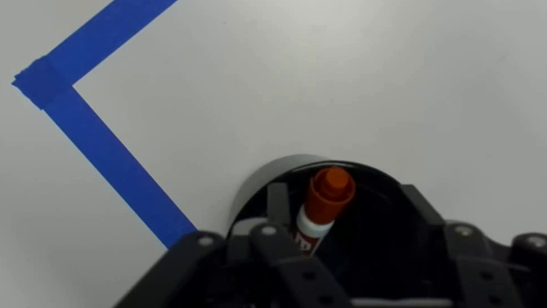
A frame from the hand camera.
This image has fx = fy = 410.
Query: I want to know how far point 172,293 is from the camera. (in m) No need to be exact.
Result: 0.09 m
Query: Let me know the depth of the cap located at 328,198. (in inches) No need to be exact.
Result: 7 in
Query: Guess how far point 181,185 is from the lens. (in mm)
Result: 272 mm
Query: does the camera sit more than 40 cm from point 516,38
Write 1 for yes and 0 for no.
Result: 0
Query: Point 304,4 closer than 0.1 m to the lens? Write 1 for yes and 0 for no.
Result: 0
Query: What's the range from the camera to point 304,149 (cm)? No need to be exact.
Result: 28 cm
